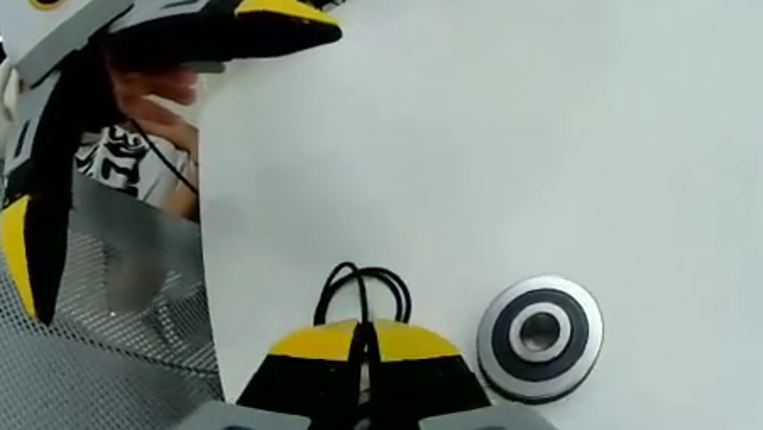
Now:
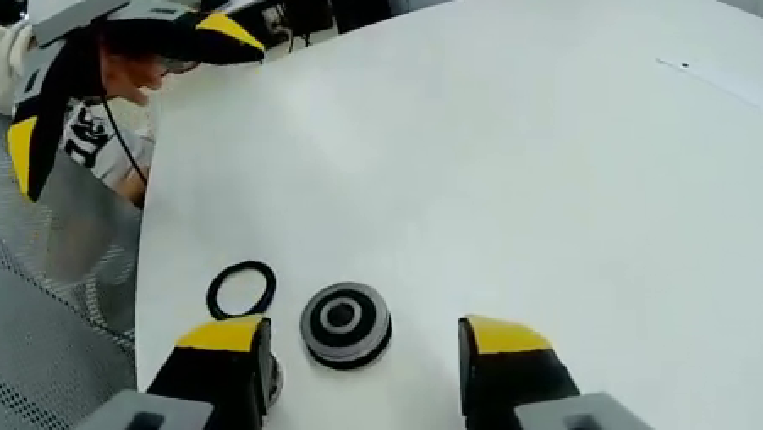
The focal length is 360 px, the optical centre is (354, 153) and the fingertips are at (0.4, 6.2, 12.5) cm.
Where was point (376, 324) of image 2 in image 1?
[590, 338]
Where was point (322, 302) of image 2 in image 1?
[506, 313]
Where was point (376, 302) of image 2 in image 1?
[585, 304]
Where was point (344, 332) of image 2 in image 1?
[548, 358]
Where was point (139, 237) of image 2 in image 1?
[202, 256]
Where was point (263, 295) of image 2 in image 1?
[397, 310]
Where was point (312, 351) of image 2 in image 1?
[496, 385]
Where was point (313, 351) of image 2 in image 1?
[499, 385]
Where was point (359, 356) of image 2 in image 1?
[567, 387]
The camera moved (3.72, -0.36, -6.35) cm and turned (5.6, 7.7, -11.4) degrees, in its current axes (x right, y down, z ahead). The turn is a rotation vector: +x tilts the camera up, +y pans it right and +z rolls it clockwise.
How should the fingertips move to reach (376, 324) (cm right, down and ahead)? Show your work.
Same point in image 1: (590, 338)
Lens distortion: too large to triangulate
Depth ≈ 14.6 cm
Right of the camera ≈ 1.0 cm
Down from the camera ≈ 7.5 cm
Offset = (right, down, depth) − fingertips = (1.0, 7.5, 14.6) − (0.4, 6.2, 12.5) = (0.6, 1.3, 2.1) cm
Would closing now pinch that exact spot? no
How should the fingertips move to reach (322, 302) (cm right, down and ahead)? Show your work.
Same point in image 1: (506, 313)
Lens distortion: too large to triangulate
Depth ≈ 16.2 cm
Right of the camera ≈ -1.6 cm
Down from the camera ≈ 7.1 cm
Offset = (right, down, depth) − fingertips = (-1.6, 7.1, 16.2) − (0.4, 6.2, 12.5) = (-2.0, 0.9, 3.7) cm
Would closing now pinch that exact spot? no
